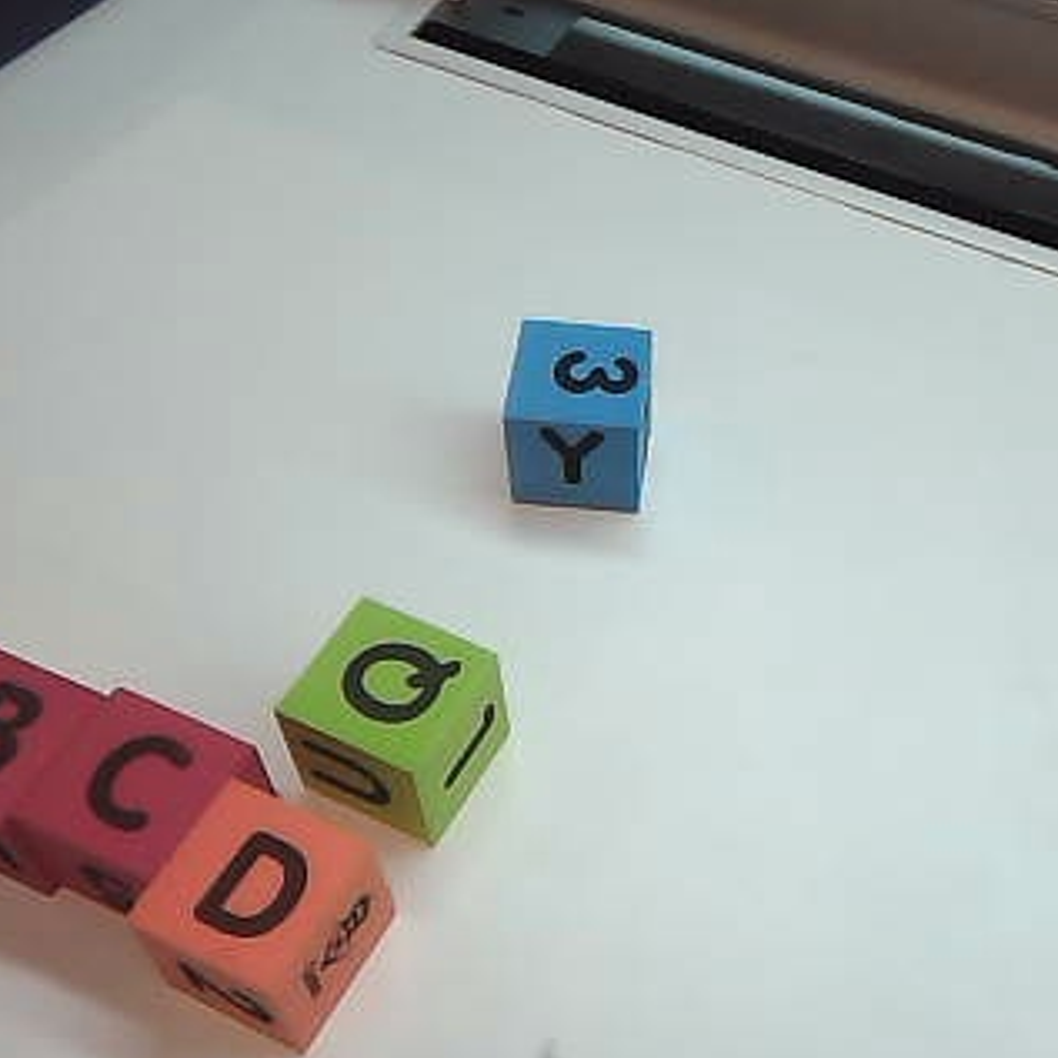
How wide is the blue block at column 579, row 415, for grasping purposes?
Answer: 5.3 centimetres
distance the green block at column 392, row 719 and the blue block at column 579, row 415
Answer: 13.9 centimetres
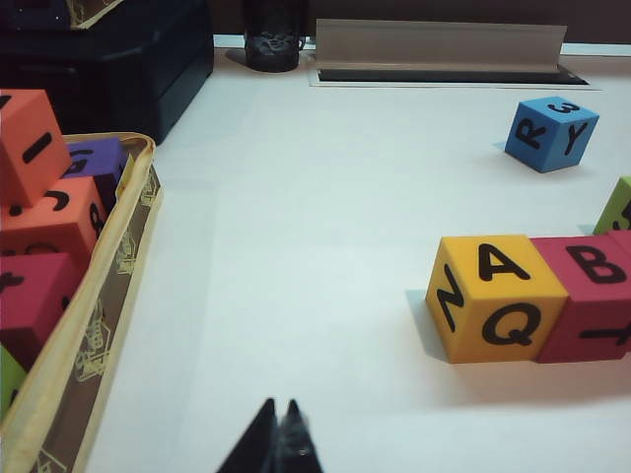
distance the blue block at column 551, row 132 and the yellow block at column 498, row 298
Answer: 24.8 centimetres
